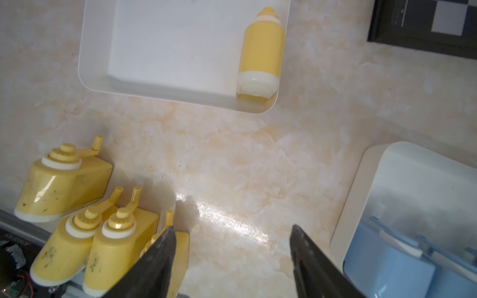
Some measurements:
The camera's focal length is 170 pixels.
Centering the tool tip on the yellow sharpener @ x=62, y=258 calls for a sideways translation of 7.4 in left.
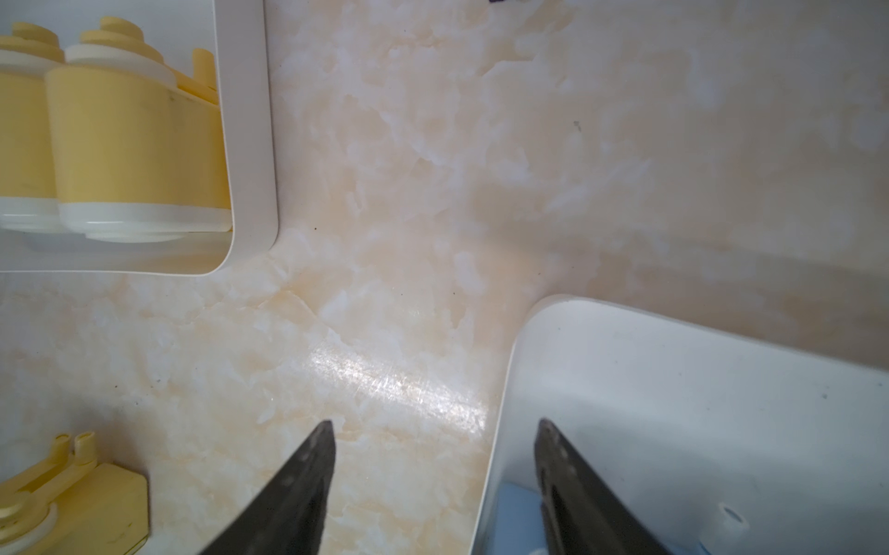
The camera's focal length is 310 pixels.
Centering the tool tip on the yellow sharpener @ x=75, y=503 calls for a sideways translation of 10.0 in left.
